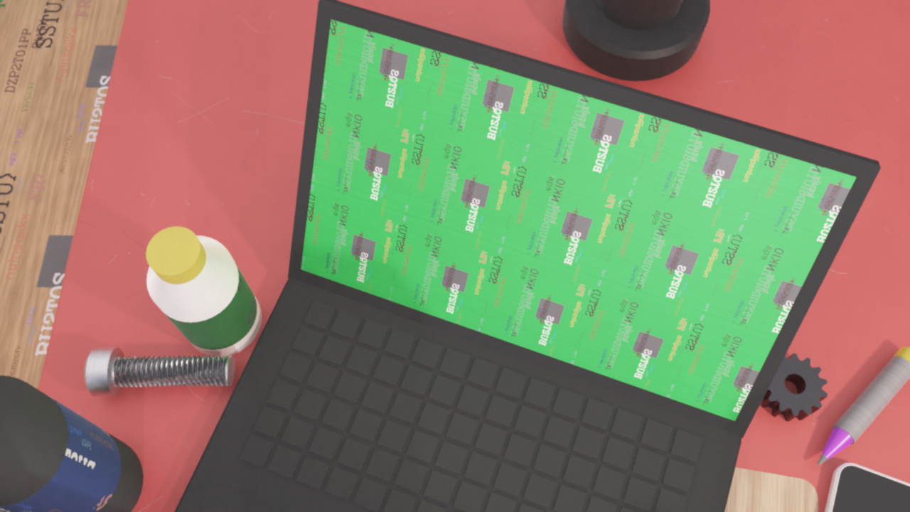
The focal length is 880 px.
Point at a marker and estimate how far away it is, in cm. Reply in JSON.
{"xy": [869, 404], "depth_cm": 55.2}
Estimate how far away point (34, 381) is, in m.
1.304
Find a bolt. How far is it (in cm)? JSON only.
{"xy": [153, 371], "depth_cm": 55.8}
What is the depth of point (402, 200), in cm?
53.7
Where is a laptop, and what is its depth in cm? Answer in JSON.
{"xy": [520, 289], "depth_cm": 54.2}
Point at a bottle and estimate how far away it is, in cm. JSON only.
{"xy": [202, 291], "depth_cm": 50.7}
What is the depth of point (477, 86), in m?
0.487
